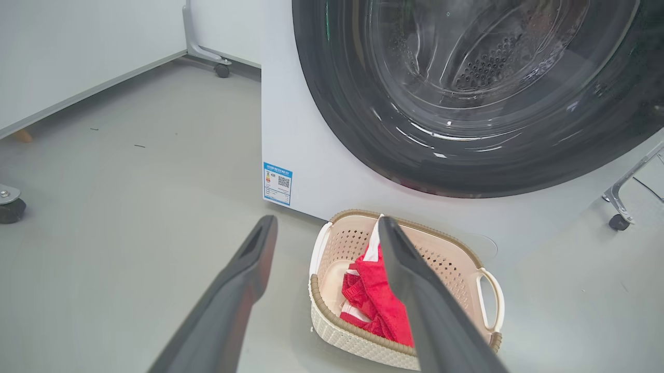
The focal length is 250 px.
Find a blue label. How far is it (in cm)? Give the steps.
Location: (277, 183)
Opposite edges: (263, 183), (291, 185)
Apparent size = sqrt((291 - 263)^2 + (185 - 183)^2) = 28 px
Real size ≈ 6.4 cm
Depth = focal length * real size / apparent size = 250 * 6.4 / 28 = 57.1 cm
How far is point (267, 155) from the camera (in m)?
0.496
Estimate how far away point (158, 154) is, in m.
0.624
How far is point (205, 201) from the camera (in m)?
0.557
